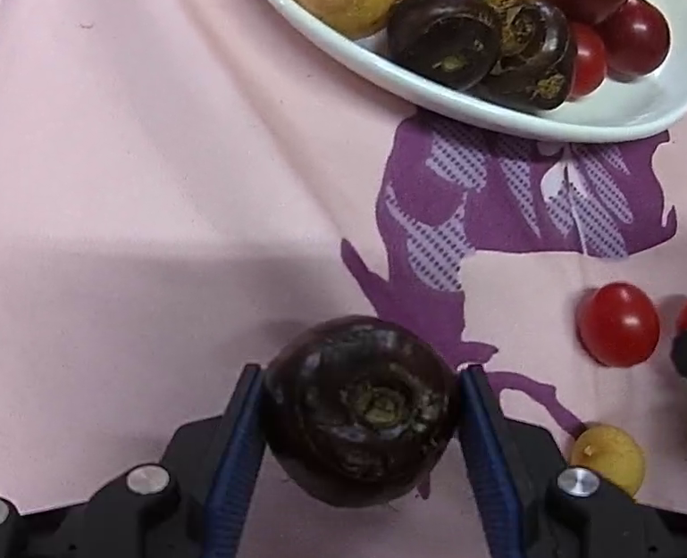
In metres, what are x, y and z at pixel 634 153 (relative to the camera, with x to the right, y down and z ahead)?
(0.134, -0.056, 0.223)

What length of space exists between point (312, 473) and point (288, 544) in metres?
0.055

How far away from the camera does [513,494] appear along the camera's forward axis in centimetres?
7.7

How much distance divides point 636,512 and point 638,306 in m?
0.121

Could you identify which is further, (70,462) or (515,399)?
(515,399)

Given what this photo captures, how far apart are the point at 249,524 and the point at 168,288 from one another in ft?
0.246

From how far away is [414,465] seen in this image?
10.7 centimetres

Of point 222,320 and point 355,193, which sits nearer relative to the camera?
point 222,320

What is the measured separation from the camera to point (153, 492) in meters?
0.075

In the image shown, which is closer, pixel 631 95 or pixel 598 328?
pixel 598 328

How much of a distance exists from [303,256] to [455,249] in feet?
0.179

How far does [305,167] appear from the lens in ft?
0.601

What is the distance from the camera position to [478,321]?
7.14 inches

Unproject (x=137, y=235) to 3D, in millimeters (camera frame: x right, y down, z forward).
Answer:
(-66, -13, 166)

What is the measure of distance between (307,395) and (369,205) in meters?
0.095

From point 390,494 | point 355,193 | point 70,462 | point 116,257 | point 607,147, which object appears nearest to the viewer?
point 390,494

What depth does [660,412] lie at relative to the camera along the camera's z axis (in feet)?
0.603

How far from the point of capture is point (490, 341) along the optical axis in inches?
7.09

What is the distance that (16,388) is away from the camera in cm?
14.3

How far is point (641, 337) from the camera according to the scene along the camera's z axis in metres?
0.167

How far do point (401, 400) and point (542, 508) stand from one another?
4.0 centimetres

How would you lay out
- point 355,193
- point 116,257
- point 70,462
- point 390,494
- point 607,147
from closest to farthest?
point 390,494, point 70,462, point 116,257, point 355,193, point 607,147

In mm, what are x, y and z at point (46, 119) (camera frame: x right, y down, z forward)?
(-107, -55, 170)
